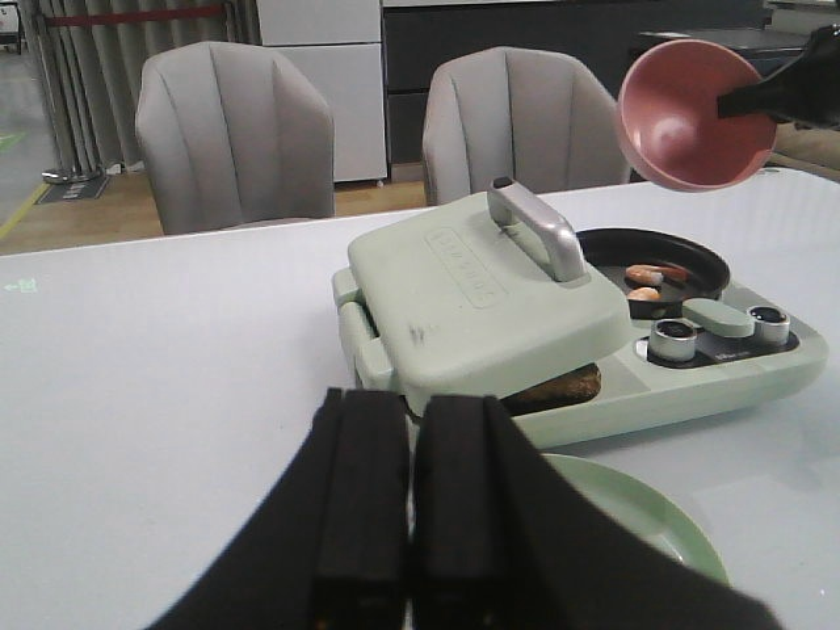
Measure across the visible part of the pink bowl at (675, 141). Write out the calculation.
Real span ≈ 12.8 cm
Edge pixels: (667, 42), (715, 188)
Span in pixels = √((715 − 667)² + (188 − 42)²) = 154 px
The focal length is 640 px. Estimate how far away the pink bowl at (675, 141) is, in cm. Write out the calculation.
Distance from the camera = focal length × real span ÷ span in pixels = 640 × 12.8 ÷ 154 = 53.2 cm
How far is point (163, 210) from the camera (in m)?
1.603
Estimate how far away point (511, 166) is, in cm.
150.0
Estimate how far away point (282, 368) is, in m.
0.604
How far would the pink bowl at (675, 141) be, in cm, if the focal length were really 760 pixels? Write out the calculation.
Distance from the camera = focal length × real span ÷ span in pixels = 760 × 12.8 ÷ 154 = 63.2 cm
